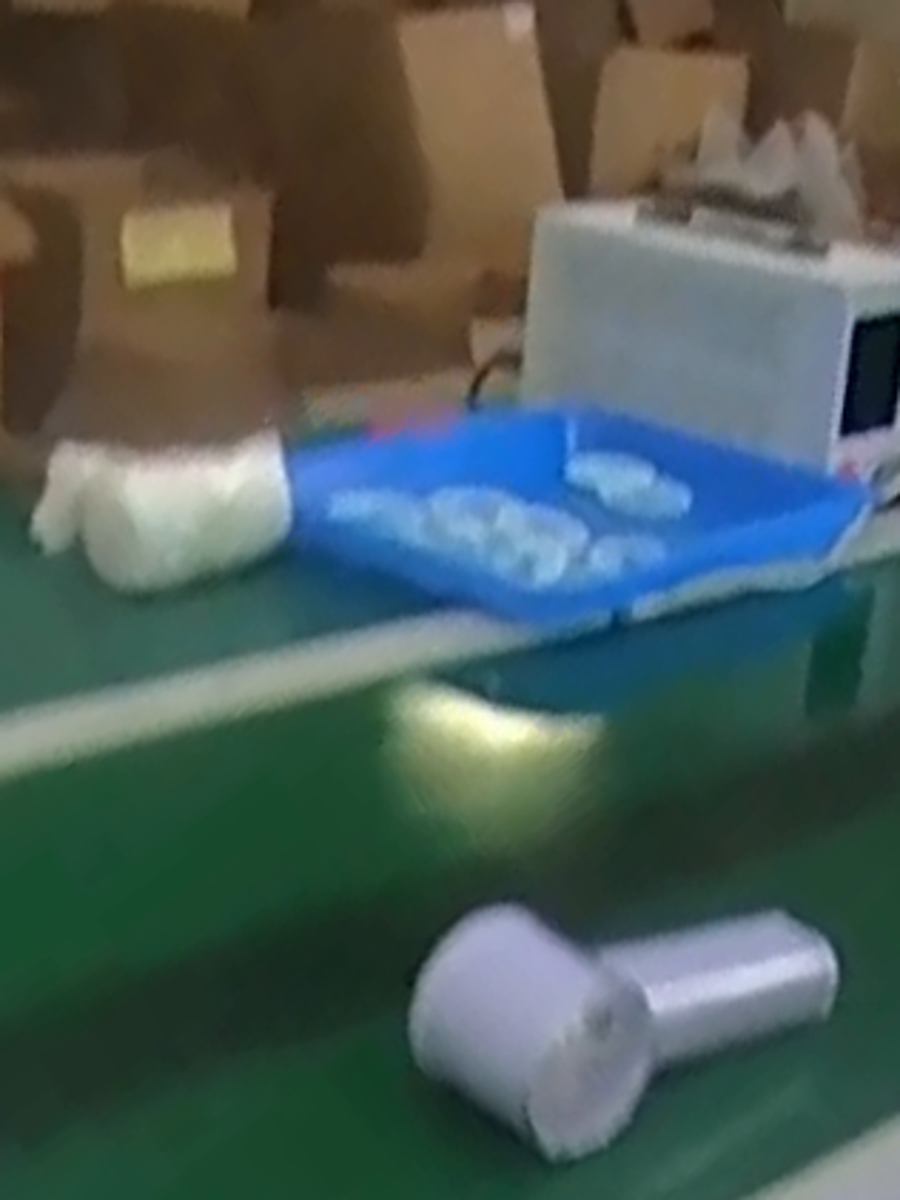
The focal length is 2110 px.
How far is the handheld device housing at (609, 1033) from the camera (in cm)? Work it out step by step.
Opposite edges: (409, 1003), (825, 1017)
Real size ≈ 13.6 cm
Apparent size = sqrt((825 - 409)^2 + (1017 - 1003)^2) = 416 px
Depth = focal length * real size / apparent size = 2110 * 13.6 / 416 = 69.0 cm
